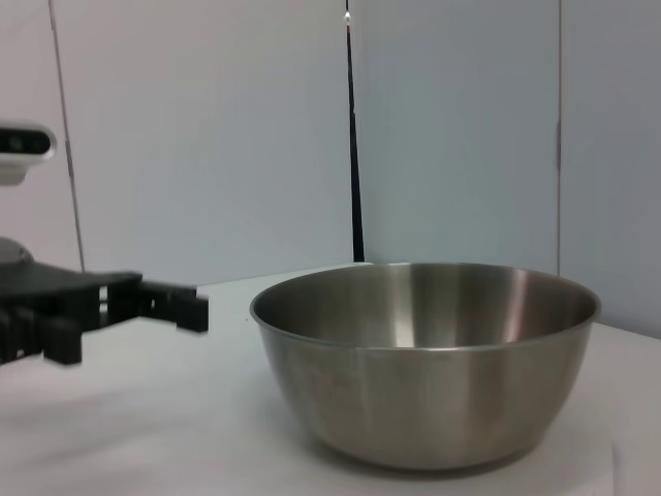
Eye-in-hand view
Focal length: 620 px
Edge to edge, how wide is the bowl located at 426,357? ~184 mm
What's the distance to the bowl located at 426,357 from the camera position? ~324 mm
